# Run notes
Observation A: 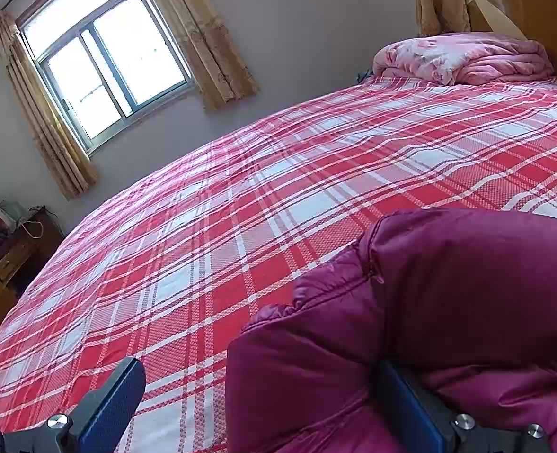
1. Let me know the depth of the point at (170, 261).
323 millimetres
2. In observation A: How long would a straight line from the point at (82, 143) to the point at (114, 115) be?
325 millimetres
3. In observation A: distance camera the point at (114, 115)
1768 millimetres
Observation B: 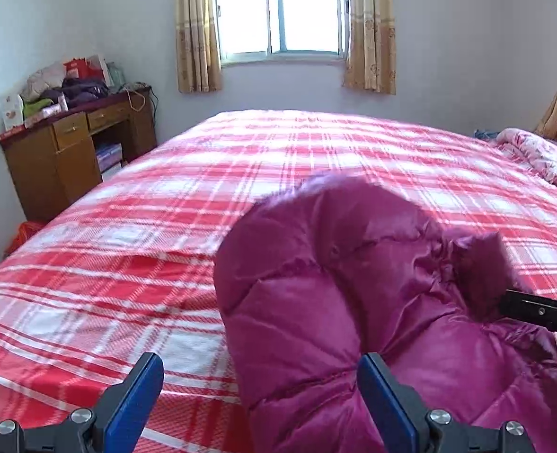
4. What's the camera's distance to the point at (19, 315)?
211 millimetres
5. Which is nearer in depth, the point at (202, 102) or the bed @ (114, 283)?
The bed @ (114, 283)
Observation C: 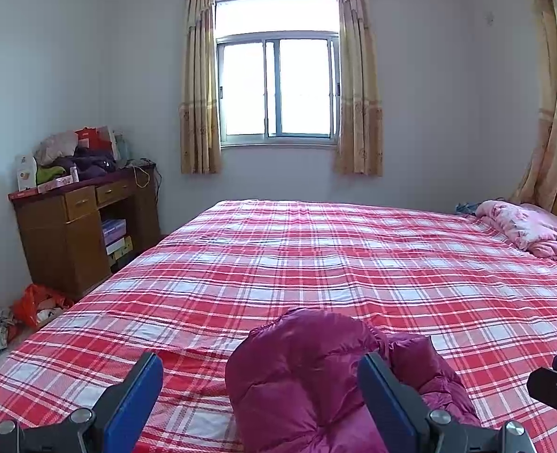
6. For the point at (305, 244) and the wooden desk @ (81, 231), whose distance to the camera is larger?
The wooden desk @ (81, 231)
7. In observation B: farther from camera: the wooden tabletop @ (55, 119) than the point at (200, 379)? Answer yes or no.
Yes
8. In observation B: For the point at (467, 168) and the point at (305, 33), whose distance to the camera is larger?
The point at (305, 33)
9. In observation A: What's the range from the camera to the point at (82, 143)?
1759 millimetres
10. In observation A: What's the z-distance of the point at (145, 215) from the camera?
551 millimetres
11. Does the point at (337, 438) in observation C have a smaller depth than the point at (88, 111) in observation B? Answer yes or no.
Yes
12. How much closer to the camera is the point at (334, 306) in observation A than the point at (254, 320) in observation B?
61 millimetres
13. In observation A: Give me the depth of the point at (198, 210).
430 millimetres
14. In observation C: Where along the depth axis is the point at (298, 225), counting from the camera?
1073 millimetres
